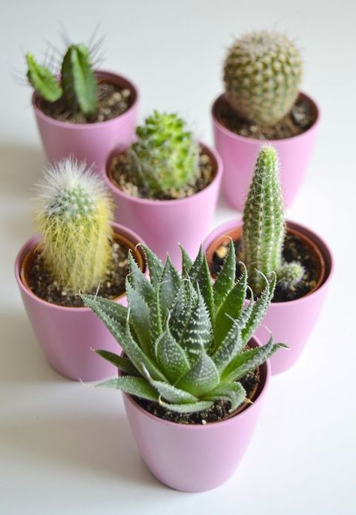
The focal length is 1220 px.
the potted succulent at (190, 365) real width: 85 mm
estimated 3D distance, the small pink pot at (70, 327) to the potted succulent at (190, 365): 87 mm
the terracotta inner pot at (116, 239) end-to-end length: 65 mm
